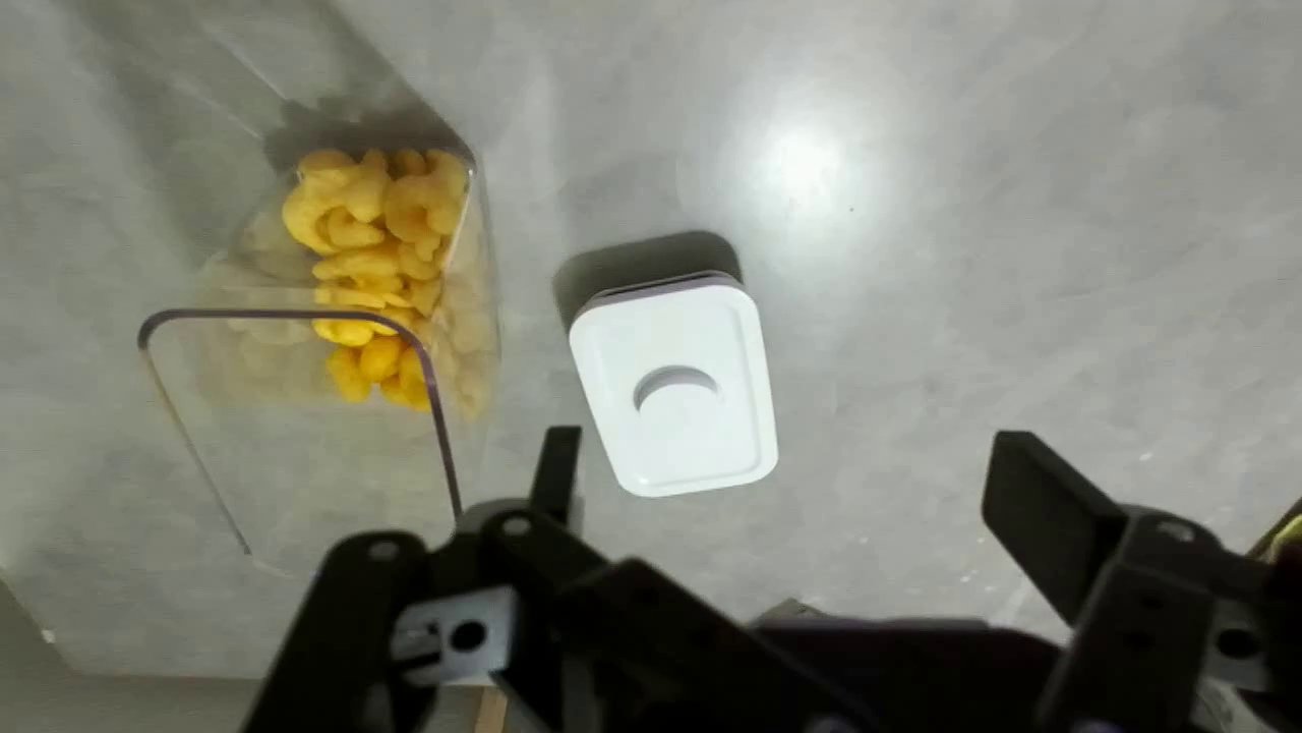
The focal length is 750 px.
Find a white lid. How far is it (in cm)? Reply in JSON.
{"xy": [666, 342], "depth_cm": 41.3}
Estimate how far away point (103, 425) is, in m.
0.499
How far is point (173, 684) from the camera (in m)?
0.739
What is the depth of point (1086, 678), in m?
0.076
